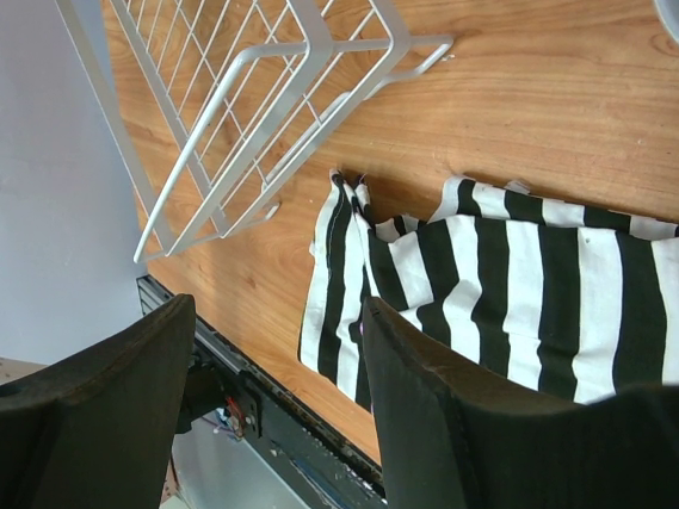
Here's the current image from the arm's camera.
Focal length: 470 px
(1) how much distance between gripper fingers and the black-and-white striped cloth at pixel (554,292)
Reply in plain English.
Solution: Around 16.8 cm, I'd say.
